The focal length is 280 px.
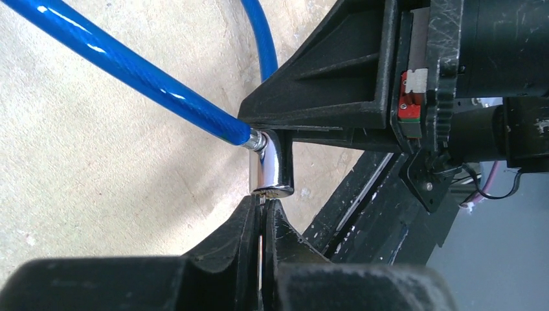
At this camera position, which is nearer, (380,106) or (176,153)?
(380,106)

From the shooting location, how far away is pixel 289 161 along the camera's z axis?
0.478 ft

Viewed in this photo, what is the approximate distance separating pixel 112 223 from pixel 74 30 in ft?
0.410

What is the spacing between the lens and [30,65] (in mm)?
160

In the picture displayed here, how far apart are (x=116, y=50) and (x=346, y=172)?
0.226m

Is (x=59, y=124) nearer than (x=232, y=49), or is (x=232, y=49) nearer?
(x=59, y=124)

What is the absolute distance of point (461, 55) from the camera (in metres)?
0.107

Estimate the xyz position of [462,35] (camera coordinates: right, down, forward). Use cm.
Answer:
(6.9, -4.6, 10.4)

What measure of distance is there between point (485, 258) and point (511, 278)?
0.082 m

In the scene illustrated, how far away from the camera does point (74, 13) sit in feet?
0.300

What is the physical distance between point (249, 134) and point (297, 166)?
0.120 metres

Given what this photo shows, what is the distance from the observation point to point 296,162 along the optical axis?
9.79 inches

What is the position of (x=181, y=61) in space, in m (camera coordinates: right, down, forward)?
(-0.072, -0.071, 0.204)

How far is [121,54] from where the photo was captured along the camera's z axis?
3.82 inches

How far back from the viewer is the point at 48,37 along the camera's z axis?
0.165m

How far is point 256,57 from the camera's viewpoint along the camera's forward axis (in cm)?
23.6

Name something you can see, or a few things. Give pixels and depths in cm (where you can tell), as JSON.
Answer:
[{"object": "cable lock", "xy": [149, 74]}, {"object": "chrome lock barrel", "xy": [270, 166], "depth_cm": 14.1}]

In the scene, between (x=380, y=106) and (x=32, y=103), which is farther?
(x=32, y=103)
